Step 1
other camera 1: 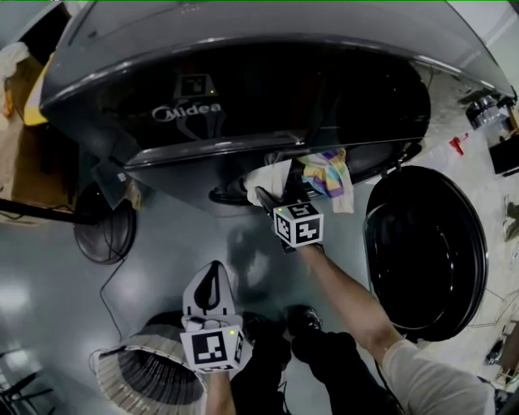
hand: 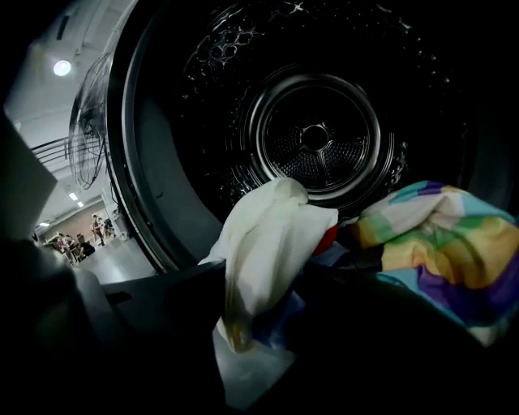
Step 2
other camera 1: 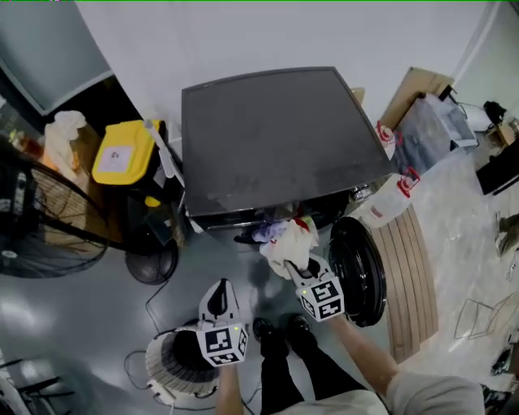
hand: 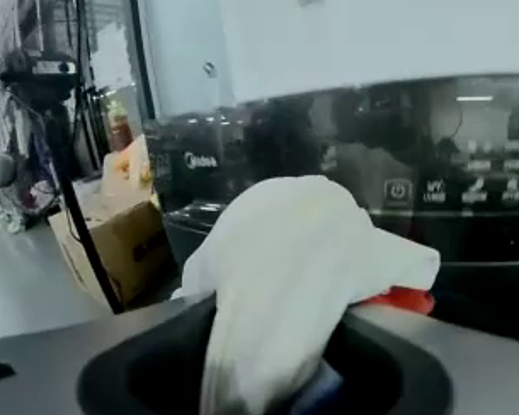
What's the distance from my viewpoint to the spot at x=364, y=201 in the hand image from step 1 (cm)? 38.8
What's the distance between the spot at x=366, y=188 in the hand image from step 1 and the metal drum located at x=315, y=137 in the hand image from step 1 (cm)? 27.4
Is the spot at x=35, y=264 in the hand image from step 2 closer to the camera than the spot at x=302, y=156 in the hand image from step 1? nope
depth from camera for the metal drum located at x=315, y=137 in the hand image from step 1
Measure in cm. 40.5
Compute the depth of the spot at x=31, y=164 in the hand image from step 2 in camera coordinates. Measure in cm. 230.0
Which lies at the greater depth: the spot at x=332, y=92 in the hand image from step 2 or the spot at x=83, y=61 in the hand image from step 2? spot at x=83, y=61 in the hand image from step 2
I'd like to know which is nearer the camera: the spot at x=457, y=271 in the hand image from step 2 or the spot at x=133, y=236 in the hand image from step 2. spot at x=457, y=271 in the hand image from step 2
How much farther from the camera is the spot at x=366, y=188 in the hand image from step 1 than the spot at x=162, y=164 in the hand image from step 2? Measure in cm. 7.9
